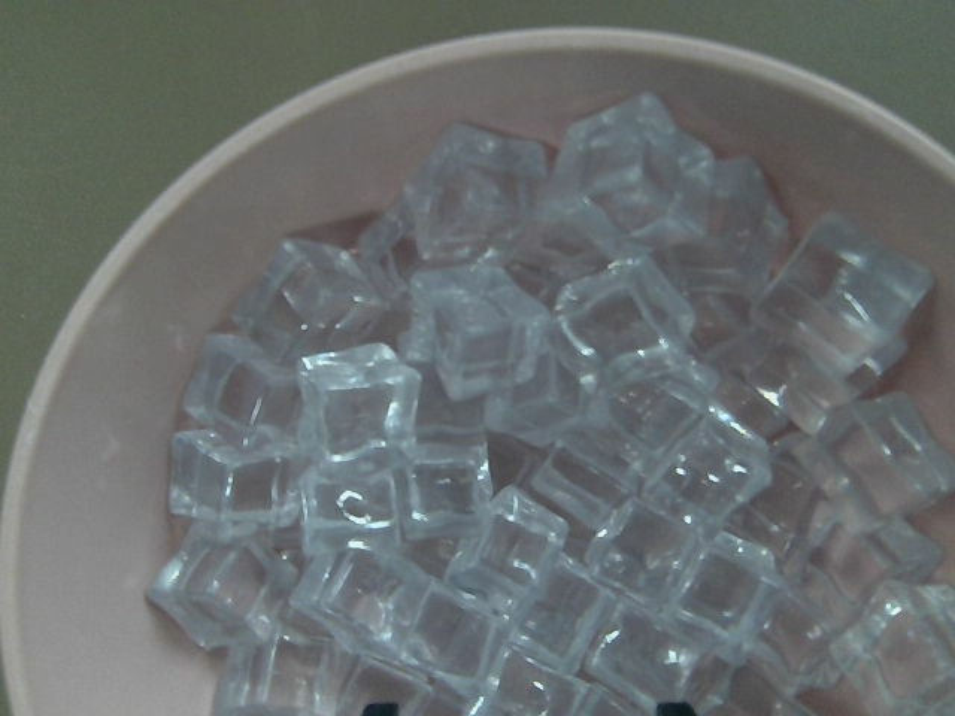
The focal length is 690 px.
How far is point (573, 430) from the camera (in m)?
0.169
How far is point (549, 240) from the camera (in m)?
0.155
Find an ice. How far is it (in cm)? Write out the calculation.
Location: (314, 305)
Endpoints: (273, 357), (348, 254)
Size in the image = √((348 − 273)² + (357 − 254)²) = 127 px
True size ≈ 3.0 cm
Depth = focal length × true size / size in the image = 690 × 3.0 / 127 = 16.3 cm
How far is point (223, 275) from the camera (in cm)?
15.4
